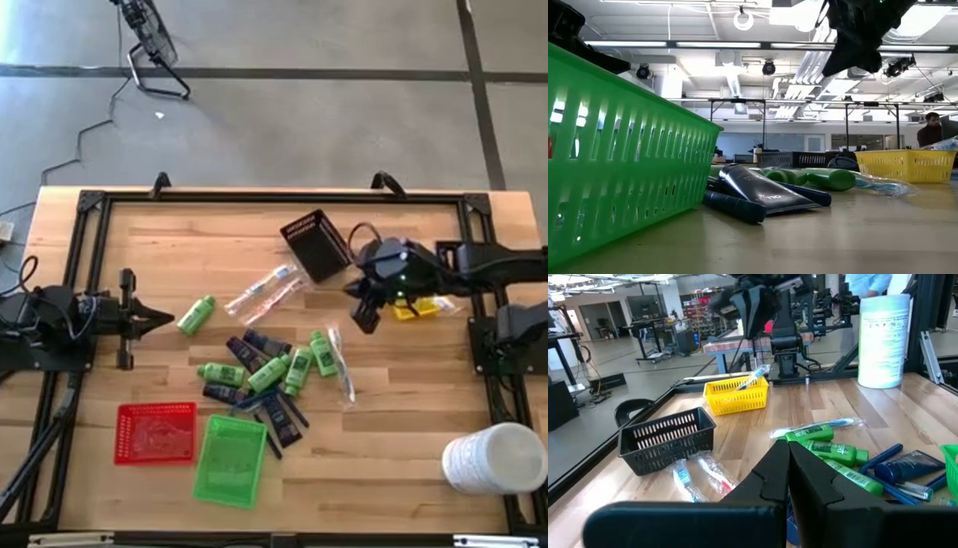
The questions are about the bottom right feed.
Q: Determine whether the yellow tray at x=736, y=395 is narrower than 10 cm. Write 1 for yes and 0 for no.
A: 0
